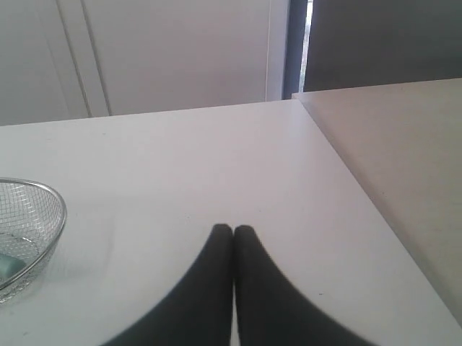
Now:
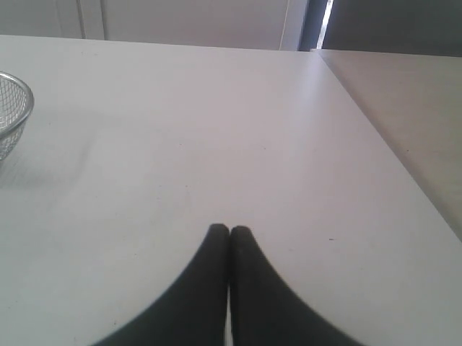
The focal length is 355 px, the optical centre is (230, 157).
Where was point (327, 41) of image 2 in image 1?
[307, 76]
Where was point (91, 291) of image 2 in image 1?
out of view
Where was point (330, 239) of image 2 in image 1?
[321, 293]
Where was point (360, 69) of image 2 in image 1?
[337, 110]
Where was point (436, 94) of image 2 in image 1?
[406, 128]
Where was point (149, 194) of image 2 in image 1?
[169, 271]
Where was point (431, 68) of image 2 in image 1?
[401, 99]
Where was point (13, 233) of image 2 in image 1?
[67, 324]
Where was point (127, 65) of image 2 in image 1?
[132, 139]
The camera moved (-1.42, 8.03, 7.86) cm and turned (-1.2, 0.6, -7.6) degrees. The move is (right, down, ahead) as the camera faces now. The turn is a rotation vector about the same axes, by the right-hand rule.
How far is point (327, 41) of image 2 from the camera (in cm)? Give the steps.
Match in image 1: (307, 76)
Lens distortion: small
Without the rotation = (307, 76) rotated by (1.2, -0.6, 7.6) degrees = (314, 79)
Parallax in y = 79 − 41 = 38 px
Pixels from centre = 79 − 157 = -78 px
Depth = (focal length × move down − pixels from centre × move ahead) ÷ parallax = (355 × 8.03 − (-78) × 7.86) ÷ 38 = (2850.65 − (-613.08)) ÷ 38 = 3463.73 ÷ 38 = 91.2 cm
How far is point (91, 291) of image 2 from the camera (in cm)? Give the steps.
Match in image 1: out of view, so can't triangulate
Depth ≈ 26.8 cm
